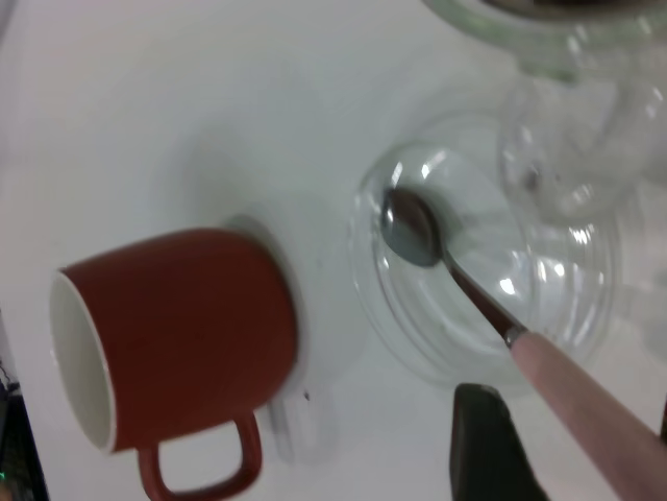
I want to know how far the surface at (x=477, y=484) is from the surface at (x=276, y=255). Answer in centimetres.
Approximately 21 cm.
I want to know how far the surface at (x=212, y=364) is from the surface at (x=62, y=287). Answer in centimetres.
Approximately 7 cm.
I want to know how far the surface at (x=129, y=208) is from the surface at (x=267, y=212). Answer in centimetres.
Approximately 16 cm.
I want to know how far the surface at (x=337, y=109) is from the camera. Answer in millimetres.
Its depth is about 242 mm.
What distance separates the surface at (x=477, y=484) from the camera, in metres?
I'd estimate 0.09 m.
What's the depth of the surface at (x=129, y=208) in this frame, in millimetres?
418 mm from the camera.
